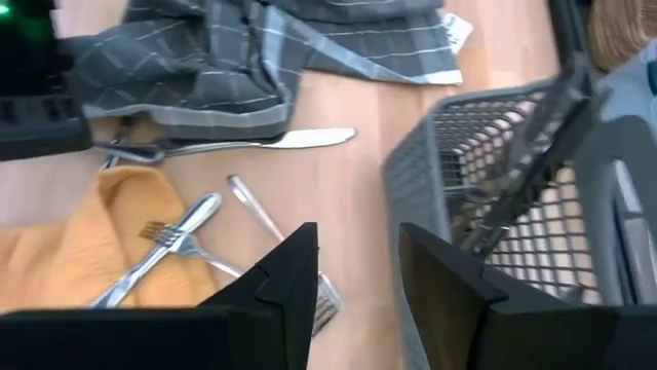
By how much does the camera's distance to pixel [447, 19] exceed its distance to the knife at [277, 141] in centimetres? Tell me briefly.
6.0 centimeters more distance.
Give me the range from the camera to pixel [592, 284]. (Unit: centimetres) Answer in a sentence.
The depth is 20.8 centimeters.
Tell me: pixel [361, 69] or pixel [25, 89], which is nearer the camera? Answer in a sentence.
Pixel [25, 89] is in front.
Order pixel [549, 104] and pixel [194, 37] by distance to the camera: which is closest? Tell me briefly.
Should be pixel [549, 104].
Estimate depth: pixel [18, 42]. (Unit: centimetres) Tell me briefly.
21.0 centimeters from the camera.
